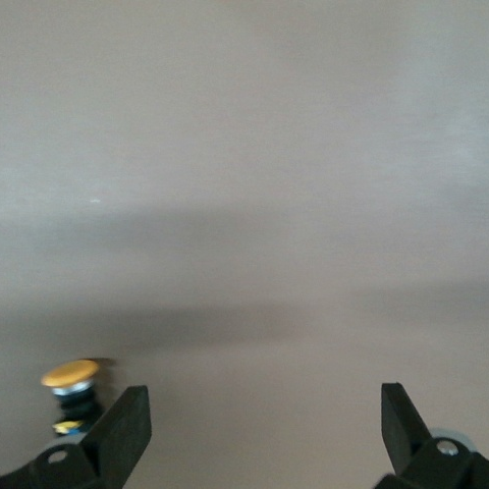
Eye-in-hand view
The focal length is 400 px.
To center the button located at column 73, row 391 on the gripper's axis, what sideways and vertical motion is required? Reply in plain English.
Answer:
Approximately 16.3 cm left and 7.5 cm down.
What's the remaining forward stroke to the button located at column 73, row 391? Reply in plain English.
Answer:
14.5 cm ahead.
